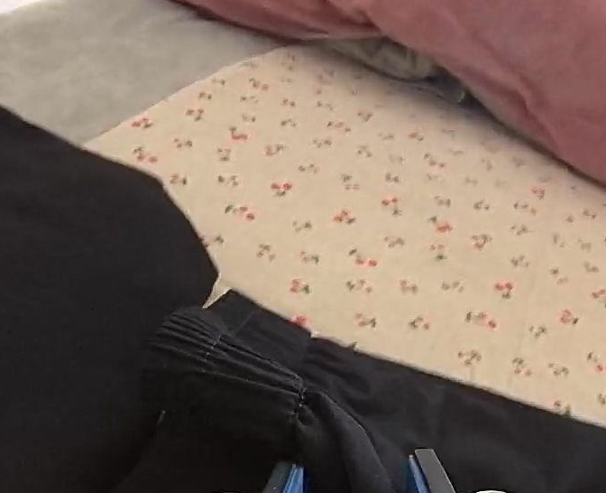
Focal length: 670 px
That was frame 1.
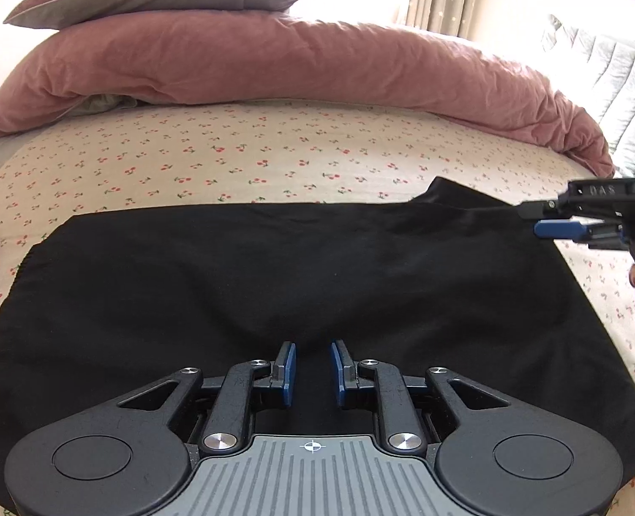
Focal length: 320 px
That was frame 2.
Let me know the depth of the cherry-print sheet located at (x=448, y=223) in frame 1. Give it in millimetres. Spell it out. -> four hundred forty-three millimetres
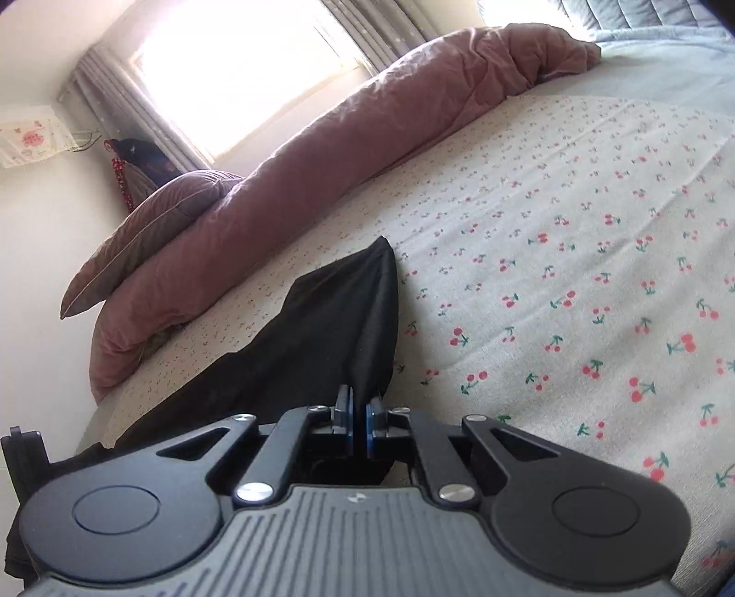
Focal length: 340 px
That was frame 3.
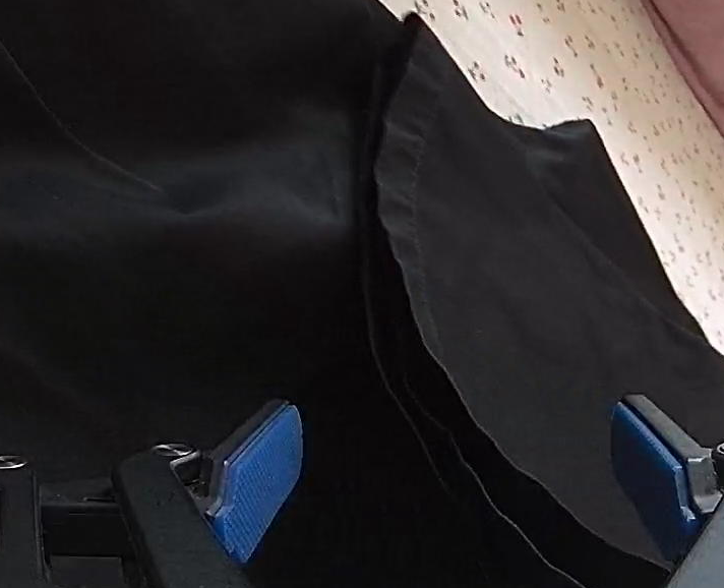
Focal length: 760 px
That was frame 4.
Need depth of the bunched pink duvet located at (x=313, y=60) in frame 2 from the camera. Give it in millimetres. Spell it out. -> four hundred thirty-seven millimetres
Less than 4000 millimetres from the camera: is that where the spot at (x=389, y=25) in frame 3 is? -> yes
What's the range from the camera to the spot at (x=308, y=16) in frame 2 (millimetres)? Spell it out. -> four hundred fifty-nine millimetres
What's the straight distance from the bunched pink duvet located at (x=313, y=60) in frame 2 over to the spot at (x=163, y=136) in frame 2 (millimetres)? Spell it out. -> two hundred sixty-three millimetres
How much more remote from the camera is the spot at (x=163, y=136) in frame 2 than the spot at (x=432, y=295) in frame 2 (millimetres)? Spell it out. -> one hundred sixty-one millimetres
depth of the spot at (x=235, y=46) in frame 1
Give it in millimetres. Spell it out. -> six hundred five millimetres
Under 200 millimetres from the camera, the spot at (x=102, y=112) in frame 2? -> no
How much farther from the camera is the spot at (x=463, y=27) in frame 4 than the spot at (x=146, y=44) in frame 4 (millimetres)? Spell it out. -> one hundred fifty-three millimetres
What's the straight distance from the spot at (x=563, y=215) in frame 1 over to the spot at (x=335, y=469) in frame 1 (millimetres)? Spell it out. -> four hundred one millimetres
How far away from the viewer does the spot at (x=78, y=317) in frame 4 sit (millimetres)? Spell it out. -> one hundred fifty-one millimetres
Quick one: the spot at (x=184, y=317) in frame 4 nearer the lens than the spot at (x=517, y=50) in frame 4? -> yes
